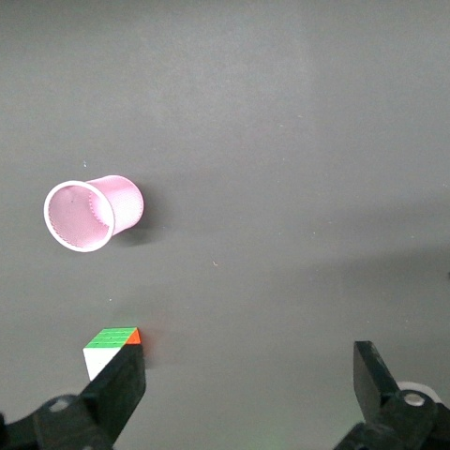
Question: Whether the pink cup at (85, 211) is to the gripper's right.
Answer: nope

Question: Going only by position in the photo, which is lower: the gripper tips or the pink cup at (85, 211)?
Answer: the gripper tips

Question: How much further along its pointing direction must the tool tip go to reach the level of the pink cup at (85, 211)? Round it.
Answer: 35 cm

